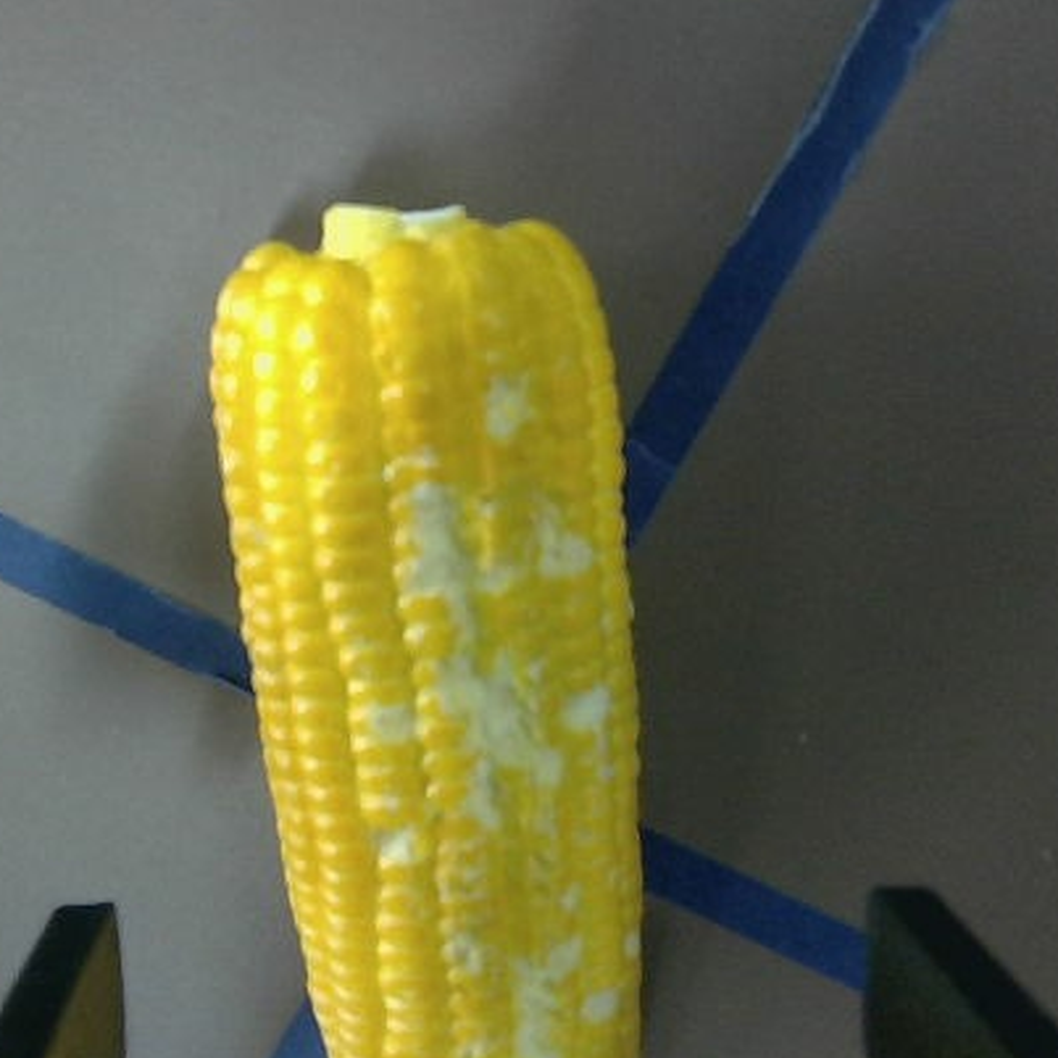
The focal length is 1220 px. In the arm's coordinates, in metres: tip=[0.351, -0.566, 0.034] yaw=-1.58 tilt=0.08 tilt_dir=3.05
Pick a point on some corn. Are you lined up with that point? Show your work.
Corn: at (414, 377)
Going straight down, the gripper lands at: (483, 924)
Offset right in the picture ≈ -0.008 m
Offset up in the picture ≈ 0.073 m
Picture right, in the arm's axes = (cos(yaw), sin(yaw)) = (cos(-1.58), sin(-1.58)) = (-0.009, -1.000)
Picture up, in the arm's axes = (-sin(yaw), cos(yaw)) = (1.000, -0.009)
Move = offset right · picture right + offset up · picture up = -0.008 · (-0.009, -1.000) + 0.073 · (1.000, -0.009) = (0.073, 0.007) m
Goal = tip + move = (0.351, -0.566) + (0.073, 0.007) = (0.424, -0.559) m
Distance to move = √(0.073² + 0.007²) = 0.073 m
Lined up (within 0.02 m)? 0.073 ≥ 0.02, so no
